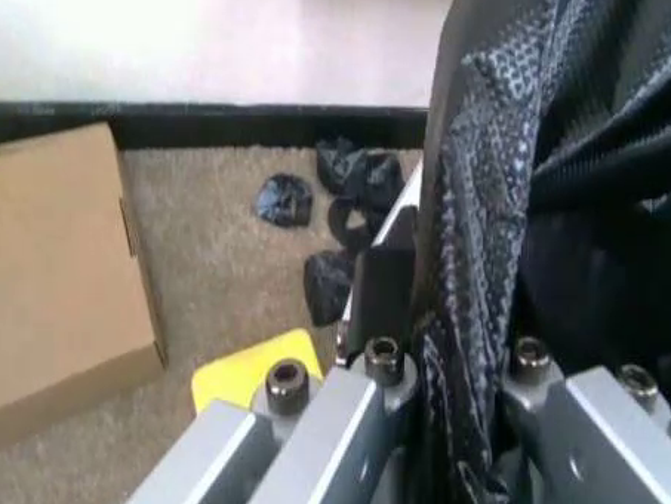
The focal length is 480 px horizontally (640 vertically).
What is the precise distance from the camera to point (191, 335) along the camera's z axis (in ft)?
1.606

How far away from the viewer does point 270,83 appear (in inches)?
20.62

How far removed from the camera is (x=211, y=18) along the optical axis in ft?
1.500

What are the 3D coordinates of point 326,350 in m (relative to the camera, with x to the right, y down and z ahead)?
(-0.007, 0.075, 0.494)

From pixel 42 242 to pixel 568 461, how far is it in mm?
466

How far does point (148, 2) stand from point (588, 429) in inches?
18.11

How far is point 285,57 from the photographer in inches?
19.81

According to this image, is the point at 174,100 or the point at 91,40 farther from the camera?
the point at 174,100

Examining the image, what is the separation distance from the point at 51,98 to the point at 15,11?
8.2 cm

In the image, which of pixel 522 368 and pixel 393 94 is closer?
pixel 522 368

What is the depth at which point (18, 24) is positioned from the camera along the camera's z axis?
0.440 meters

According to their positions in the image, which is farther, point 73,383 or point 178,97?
point 178,97

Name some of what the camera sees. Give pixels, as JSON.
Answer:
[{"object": "film", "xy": [470, 323]}]

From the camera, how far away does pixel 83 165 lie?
47.5 cm

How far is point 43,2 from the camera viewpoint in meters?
0.429

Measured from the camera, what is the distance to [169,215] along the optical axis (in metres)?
0.535

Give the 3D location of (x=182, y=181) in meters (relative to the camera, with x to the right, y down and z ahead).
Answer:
(-0.167, -0.059, 0.552)

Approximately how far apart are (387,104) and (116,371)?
35.2 centimetres
